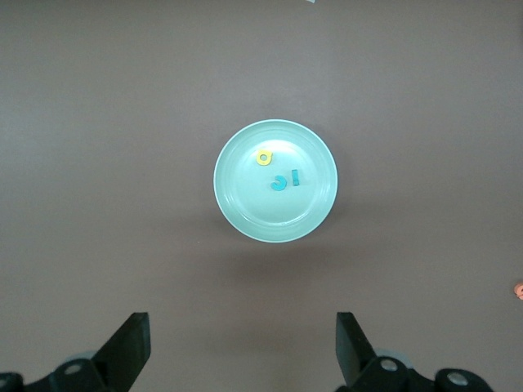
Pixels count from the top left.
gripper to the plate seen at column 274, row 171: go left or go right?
Right.
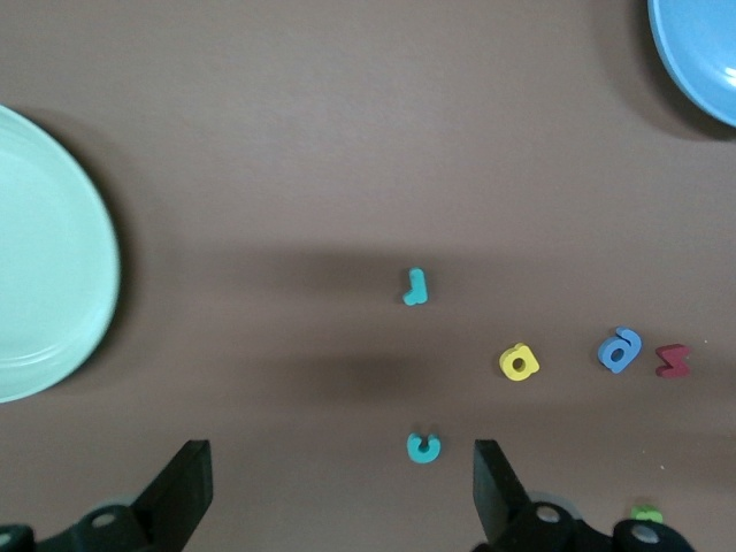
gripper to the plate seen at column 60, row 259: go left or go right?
Left.
